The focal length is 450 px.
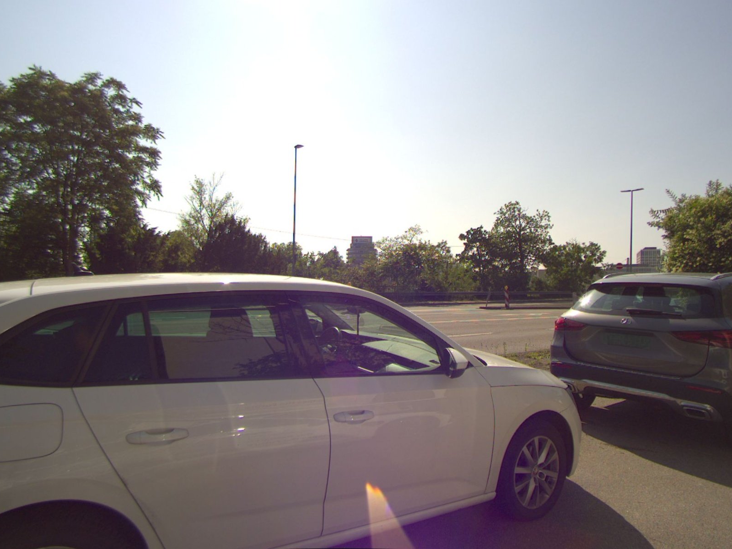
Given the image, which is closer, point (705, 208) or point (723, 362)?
point (723, 362)

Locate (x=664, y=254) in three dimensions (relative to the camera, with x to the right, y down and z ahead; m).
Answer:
(7.89, -0.52, 12.41)

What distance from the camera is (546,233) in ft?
168

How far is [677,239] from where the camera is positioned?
1222 centimetres

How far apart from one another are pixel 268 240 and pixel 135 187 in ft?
37.0

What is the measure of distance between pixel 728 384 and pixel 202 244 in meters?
30.0

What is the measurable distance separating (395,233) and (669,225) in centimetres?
3397

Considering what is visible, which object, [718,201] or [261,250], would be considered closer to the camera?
[718,201]

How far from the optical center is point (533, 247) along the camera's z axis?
50.4m

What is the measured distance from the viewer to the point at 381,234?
1813 inches

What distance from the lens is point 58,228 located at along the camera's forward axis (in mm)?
25818

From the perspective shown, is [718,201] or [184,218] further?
[184,218]

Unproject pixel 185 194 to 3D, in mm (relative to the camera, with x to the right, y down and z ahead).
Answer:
(-12768, -5421, 31222)

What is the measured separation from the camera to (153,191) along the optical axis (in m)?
27.2

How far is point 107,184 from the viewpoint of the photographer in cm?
2329

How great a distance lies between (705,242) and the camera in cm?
1194

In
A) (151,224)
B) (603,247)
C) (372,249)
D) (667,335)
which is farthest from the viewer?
(603,247)

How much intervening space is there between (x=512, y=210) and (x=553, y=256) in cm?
655

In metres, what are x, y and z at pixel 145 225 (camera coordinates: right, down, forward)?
(-14.73, -3.14, 29.29)

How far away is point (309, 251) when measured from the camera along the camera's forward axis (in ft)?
99.7

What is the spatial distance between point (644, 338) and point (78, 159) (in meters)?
25.8

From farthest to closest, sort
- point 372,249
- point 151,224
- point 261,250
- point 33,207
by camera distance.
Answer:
1. point 372,249
2. point 261,250
3. point 151,224
4. point 33,207

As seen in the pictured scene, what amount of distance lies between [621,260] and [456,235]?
50.7 feet
